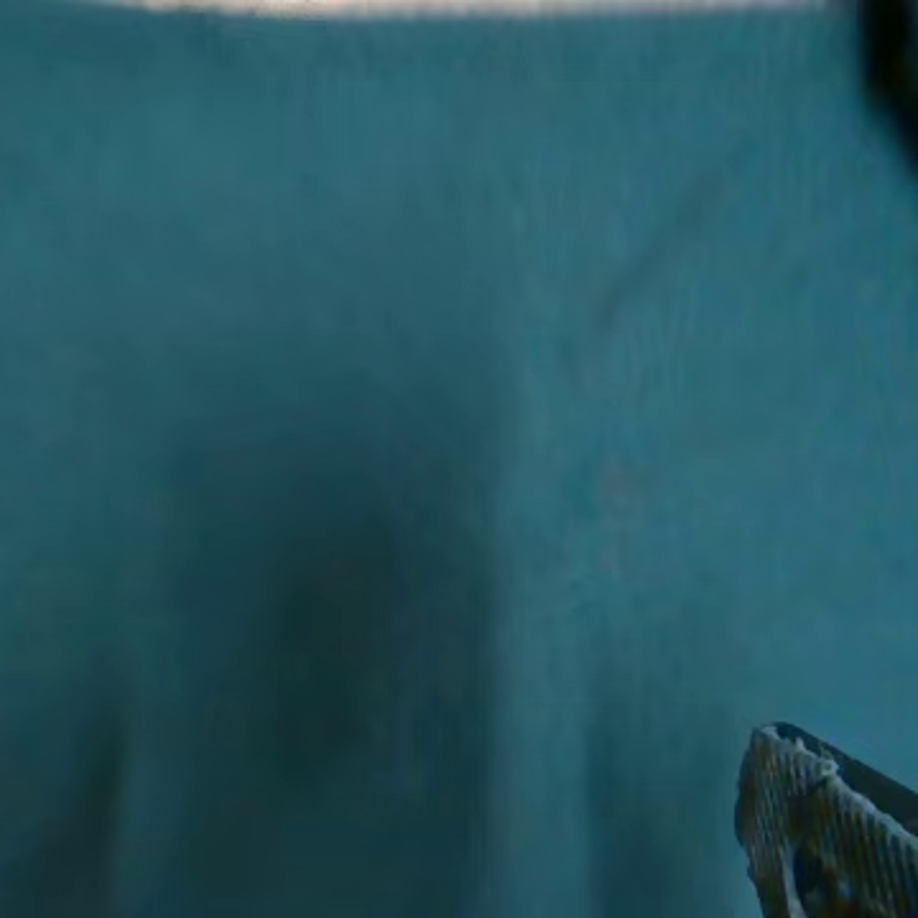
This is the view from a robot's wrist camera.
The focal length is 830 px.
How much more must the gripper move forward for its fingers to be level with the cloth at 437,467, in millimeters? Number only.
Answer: 96
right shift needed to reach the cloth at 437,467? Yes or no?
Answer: yes
